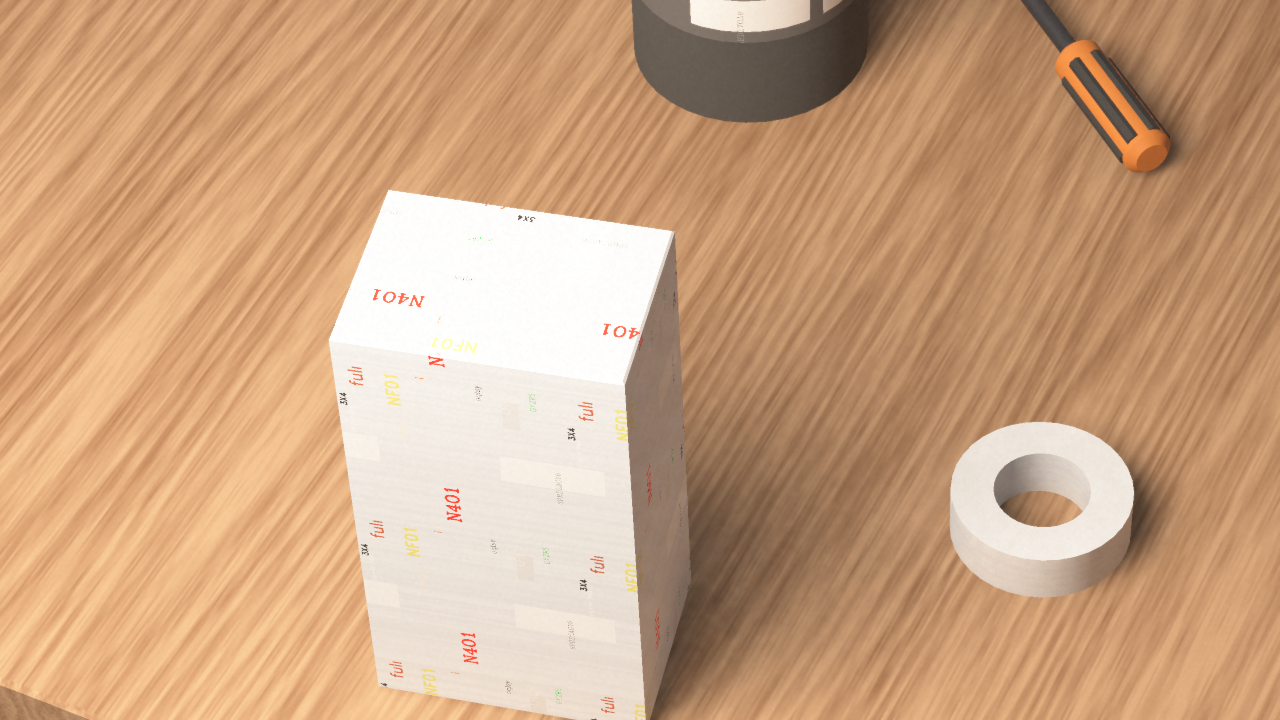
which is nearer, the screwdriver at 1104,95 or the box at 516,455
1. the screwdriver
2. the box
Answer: 2.
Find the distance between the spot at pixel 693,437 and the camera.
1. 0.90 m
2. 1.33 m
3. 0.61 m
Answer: 2.
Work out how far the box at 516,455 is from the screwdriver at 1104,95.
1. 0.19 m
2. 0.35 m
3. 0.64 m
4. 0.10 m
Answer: 2.
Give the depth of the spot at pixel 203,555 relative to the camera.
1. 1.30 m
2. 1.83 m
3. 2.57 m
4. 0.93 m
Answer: 1.
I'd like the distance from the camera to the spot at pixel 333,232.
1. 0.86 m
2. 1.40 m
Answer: 2.
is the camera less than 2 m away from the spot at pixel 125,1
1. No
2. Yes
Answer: 2.
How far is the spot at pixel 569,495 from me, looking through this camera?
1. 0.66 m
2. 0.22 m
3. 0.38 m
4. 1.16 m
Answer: 4.
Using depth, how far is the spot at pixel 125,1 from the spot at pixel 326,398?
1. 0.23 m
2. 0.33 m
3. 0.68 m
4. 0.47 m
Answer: 1.
